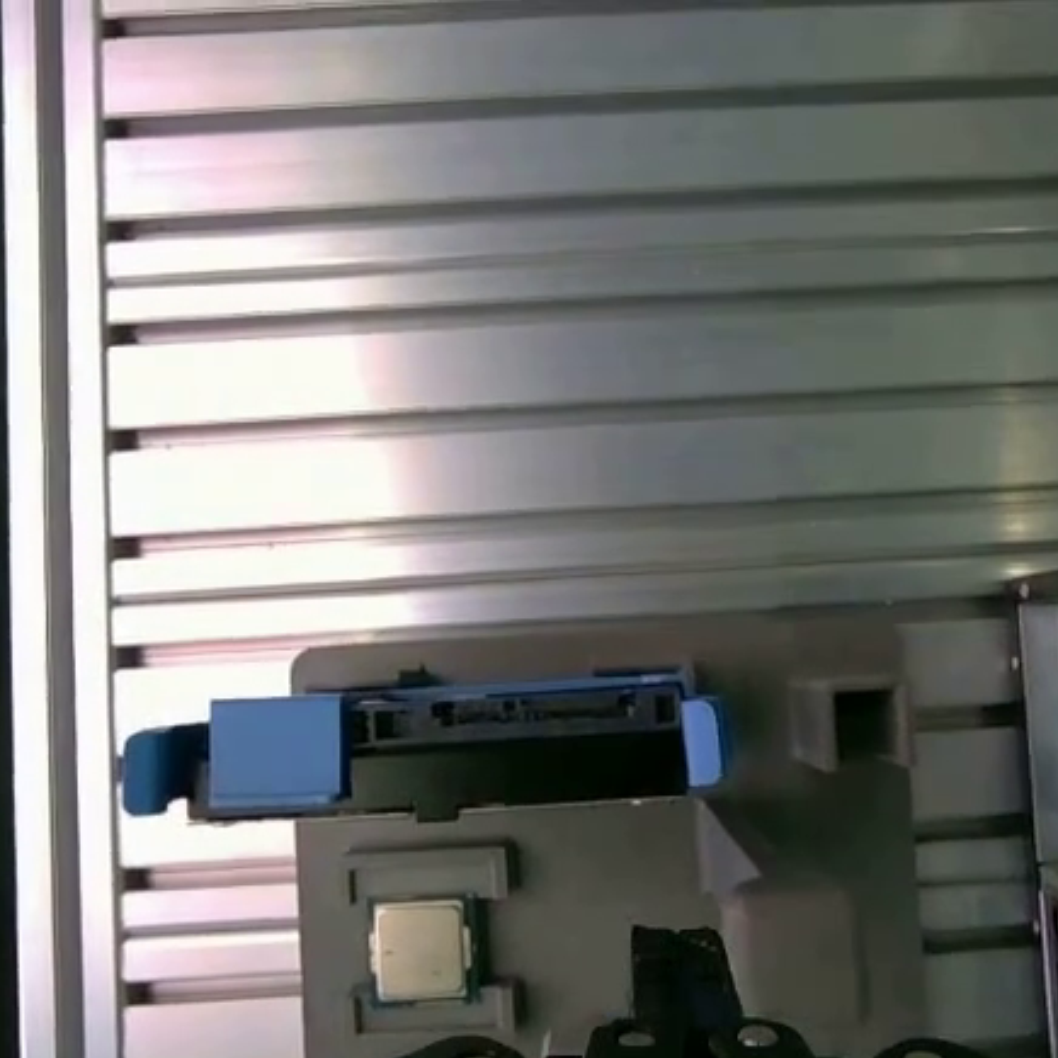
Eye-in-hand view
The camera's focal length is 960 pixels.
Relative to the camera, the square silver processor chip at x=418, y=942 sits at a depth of 0.319 m.
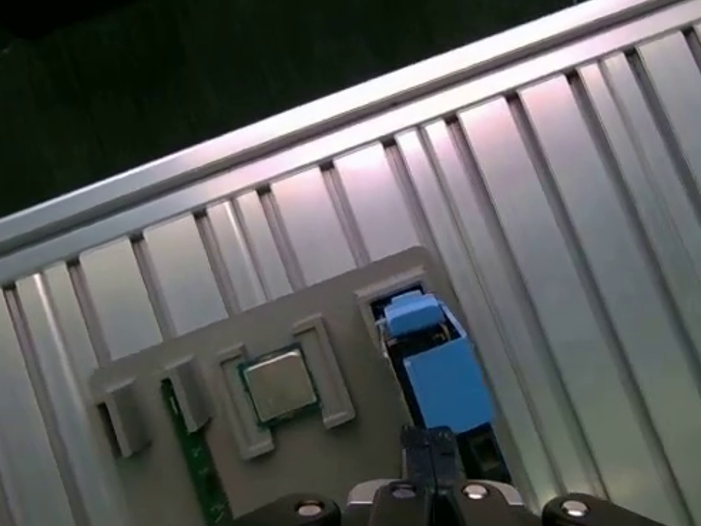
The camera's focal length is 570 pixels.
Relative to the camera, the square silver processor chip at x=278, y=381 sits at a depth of 0.301 m.
